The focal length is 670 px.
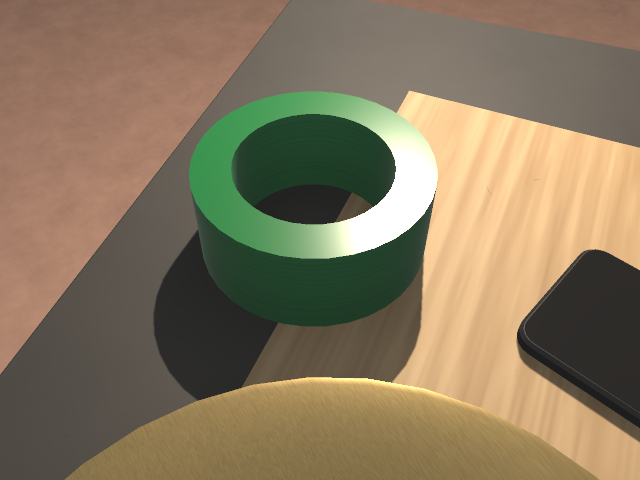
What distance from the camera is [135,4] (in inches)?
73.05

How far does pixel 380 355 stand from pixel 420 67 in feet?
0.750

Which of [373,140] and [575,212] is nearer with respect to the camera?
[373,140]

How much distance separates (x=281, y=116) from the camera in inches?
13.04

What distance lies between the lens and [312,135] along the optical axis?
343 millimetres

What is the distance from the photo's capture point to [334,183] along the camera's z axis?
36.6 cm

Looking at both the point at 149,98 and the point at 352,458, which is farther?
the point at 149,98

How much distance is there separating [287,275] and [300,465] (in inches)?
2.98

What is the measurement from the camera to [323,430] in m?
0.258

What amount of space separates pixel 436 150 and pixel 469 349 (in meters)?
0.136

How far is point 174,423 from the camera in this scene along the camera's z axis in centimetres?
25.6

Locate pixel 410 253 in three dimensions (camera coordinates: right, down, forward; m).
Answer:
(0.041, 0.006, 0.298)

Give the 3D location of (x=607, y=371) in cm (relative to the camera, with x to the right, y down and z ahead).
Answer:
(12.1, 5.5, 28.1)

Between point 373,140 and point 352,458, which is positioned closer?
point 352,458

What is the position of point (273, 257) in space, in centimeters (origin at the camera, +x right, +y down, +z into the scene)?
(-1.9, 0.7, 27.2)

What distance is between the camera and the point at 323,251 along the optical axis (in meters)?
0.272

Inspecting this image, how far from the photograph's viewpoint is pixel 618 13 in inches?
72.59

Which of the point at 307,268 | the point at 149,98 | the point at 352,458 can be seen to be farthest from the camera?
the point at 149,98

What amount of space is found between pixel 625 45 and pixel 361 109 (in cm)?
165.9

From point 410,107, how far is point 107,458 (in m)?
0.272

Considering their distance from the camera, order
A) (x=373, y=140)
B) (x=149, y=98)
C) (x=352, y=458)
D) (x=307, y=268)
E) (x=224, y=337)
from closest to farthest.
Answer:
(x=352, y=458) < (x=307, y=268) < (x=224, y=337) < (x=373, y=140) < (x=149, y=98)

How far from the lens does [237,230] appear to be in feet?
0.917

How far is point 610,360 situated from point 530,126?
170 millimetres
